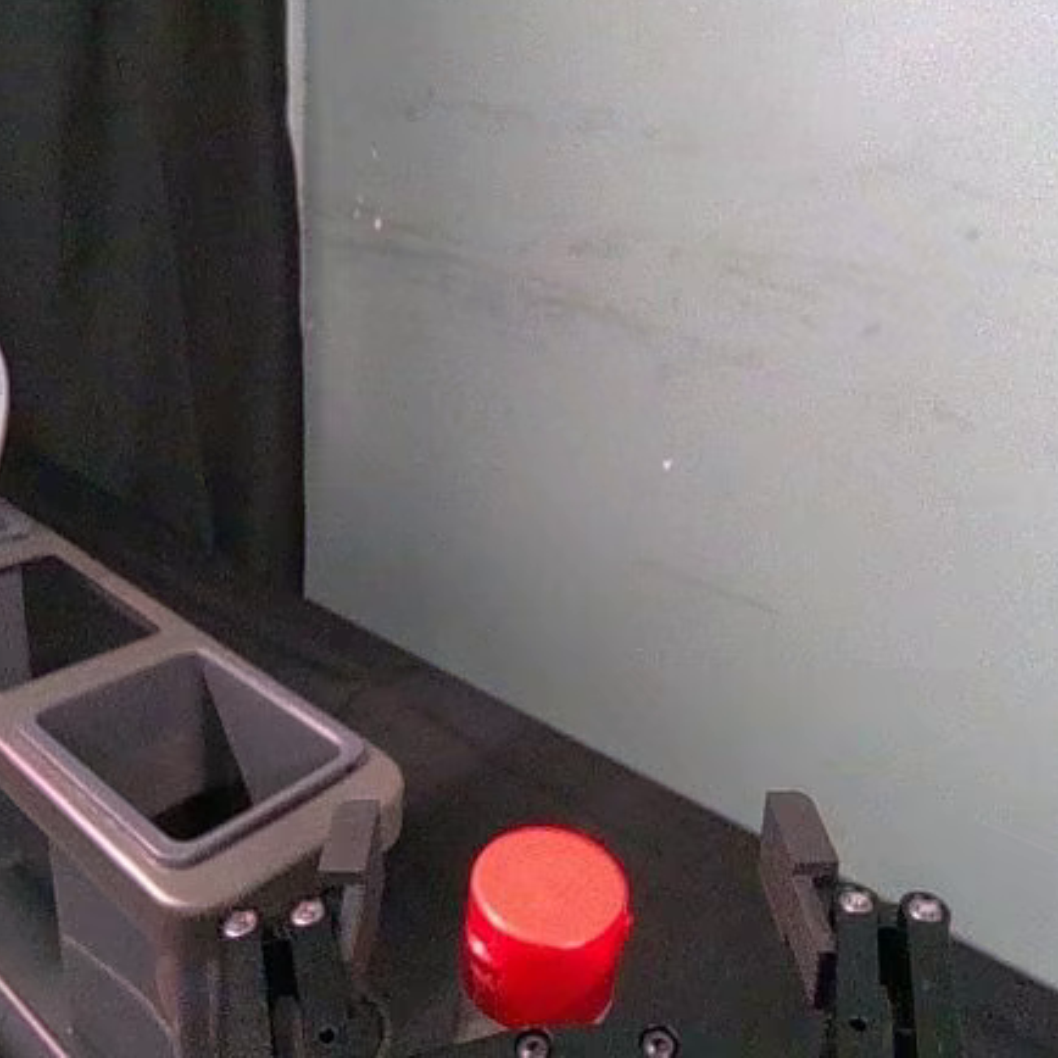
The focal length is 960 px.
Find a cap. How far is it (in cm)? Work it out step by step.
Location: (544, 927)
Endpoints: (464, 927), (630, 927)
Size in pixels = 630 − 464 = 166 px
Actual size ≈ 3.0 cm
Distance = focal length × actual size / size in pixels = 960 × 3.0 / 166 = 17.3 cm
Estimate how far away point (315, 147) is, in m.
0.908
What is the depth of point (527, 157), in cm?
77.2
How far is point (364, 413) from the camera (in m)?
0.959
